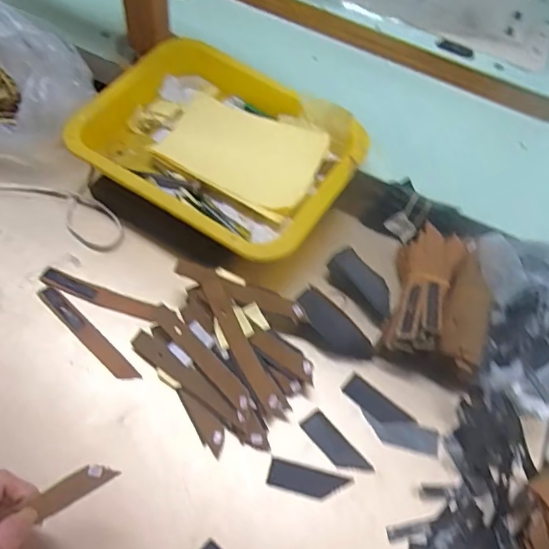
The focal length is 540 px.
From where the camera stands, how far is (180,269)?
18.56 inches

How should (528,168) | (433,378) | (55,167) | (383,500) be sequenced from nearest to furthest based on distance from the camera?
(383,500)
(433,378)
(55,167)
(528,168)

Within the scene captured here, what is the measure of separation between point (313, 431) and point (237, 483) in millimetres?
76

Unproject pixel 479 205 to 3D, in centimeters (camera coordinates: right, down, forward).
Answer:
(27.1, -9.0, 70.7)

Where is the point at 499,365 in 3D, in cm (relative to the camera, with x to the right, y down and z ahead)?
(19.2, 7.8, 45.3)

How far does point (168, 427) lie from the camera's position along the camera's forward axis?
43.0 cm

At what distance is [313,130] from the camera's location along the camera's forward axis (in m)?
0.553

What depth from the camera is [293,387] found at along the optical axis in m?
0.453

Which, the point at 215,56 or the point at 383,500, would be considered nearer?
the point at 383,500

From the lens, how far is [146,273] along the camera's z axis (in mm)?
503

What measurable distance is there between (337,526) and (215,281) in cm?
22.0

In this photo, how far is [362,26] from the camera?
0.665m

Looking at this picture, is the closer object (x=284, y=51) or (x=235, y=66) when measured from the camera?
(x=235, y=66)

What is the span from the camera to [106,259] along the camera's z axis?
0.515 meters

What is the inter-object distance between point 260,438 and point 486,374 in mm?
199

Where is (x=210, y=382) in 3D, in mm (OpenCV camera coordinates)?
(-53, 90, 446)

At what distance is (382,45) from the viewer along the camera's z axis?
2.177 ft

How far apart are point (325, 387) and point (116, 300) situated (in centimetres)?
20.2

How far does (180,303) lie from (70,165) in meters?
0.205

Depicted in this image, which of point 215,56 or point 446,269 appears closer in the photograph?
point 446,269

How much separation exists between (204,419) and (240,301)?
107 mm

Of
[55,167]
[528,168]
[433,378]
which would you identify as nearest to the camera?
[433,378]

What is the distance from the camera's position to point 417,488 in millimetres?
423
